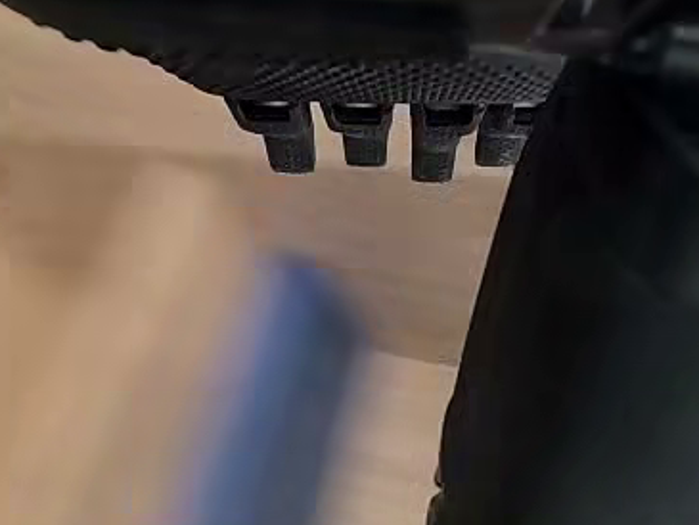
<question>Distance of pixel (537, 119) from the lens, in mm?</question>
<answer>approximately 55 mm</answer>
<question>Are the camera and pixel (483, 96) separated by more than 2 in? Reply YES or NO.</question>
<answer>YES</answer>
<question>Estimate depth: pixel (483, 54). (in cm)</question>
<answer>approximately 6.1 cm</answer>
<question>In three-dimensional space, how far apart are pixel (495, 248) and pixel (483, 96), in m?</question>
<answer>approximately 0.030 m</answer>
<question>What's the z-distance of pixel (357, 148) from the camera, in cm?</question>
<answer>approximately 16.6 cm</answer>
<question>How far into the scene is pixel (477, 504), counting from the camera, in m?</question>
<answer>approximately 0.063 m</answer>
